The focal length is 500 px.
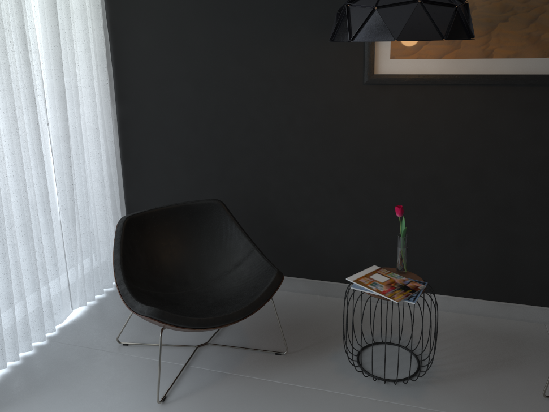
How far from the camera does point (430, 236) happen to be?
2.90 meters

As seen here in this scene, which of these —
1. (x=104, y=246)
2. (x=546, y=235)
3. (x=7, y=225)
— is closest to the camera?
(x=7, y=225)

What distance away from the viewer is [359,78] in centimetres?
272

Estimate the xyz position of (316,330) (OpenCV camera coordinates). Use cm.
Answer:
(24, 69, 286)

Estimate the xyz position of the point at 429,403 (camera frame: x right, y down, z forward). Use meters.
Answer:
(0.69, 0.87, 2.30)

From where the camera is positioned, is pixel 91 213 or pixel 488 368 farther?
pixel 91 213

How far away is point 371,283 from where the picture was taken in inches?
94.7

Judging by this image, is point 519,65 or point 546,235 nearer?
point 519,65

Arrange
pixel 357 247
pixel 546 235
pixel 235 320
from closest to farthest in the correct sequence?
pixel 235 320 < pixel 546 235 < pixel 357 247

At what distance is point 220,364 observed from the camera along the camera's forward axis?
2.60m

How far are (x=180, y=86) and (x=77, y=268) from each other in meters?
1.25

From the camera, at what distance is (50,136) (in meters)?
2.70

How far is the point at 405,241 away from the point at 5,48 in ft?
6.95

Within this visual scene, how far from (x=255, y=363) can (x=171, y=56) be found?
6.01 feet

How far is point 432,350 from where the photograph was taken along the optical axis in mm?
2664

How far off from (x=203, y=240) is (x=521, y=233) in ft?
5.77

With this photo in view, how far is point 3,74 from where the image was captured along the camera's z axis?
92.2 inches

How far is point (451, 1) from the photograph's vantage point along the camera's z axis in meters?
1.82

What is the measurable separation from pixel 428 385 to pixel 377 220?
0.93 meters

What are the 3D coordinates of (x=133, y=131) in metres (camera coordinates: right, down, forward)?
(-0.93, -0.49, 3.26)

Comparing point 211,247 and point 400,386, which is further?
point 211,247

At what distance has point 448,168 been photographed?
2743 millimetres

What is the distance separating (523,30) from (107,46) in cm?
240
